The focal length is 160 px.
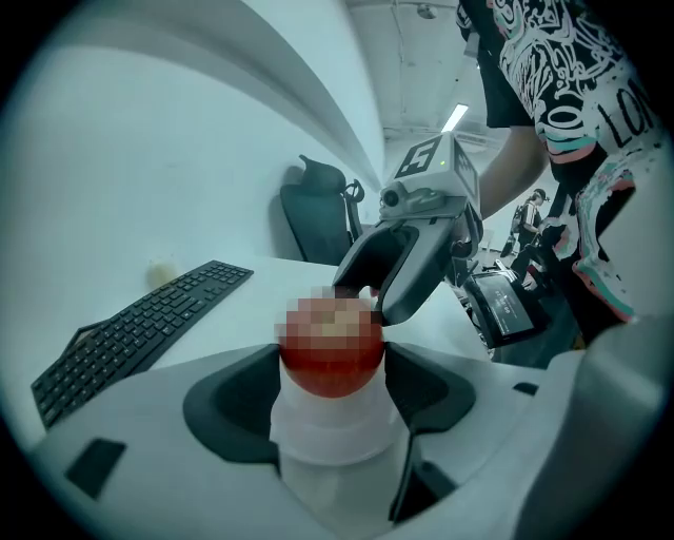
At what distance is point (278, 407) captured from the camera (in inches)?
4.48

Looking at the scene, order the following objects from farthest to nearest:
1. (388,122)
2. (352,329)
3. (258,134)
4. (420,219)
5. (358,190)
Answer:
1. (388,122)
2. (358,190)
3. (258,134)
4. (420,219)
5. (352,329)

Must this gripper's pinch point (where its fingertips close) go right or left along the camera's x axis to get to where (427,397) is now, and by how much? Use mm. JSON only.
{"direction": "right", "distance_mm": 28}

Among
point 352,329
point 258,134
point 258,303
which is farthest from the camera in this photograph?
point 258,134

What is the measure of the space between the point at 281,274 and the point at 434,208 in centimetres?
34.8

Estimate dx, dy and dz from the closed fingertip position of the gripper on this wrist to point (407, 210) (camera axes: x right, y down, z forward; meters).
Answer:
(0.067, -0.115, 0.047)

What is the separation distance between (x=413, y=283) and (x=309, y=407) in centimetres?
14.3

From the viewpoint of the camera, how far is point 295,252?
2.629 ft

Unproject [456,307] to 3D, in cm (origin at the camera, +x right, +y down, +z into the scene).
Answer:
(22.0, 7.4, 24.8)

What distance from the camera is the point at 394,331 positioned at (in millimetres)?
208

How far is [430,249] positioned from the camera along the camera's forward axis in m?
0.107

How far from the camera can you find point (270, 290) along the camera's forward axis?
30.9cm

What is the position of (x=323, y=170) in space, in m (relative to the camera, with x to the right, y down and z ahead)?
(-0.066, -0.486, 0.720)

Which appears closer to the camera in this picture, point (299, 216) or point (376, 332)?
point (376, 332)

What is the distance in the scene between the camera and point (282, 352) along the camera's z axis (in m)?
0.088

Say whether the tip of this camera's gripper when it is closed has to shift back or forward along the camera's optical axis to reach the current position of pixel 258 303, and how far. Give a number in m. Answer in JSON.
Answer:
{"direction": "forward", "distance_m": 0.155}

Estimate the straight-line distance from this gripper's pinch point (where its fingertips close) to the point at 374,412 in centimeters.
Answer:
8.5

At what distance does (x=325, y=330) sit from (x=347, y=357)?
0.020 m

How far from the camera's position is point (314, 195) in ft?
2.373

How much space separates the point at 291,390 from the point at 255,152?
2.140ft

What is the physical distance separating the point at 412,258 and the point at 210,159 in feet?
1.718

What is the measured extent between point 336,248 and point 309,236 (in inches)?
9.72

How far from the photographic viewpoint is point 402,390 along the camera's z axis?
0.065 m

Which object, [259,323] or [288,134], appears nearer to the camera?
[259,323]

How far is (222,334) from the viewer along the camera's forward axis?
18.6cm

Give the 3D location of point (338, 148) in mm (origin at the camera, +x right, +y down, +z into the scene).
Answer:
(12, -968, 1110)

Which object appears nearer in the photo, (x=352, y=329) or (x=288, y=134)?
(x=352, y=329)
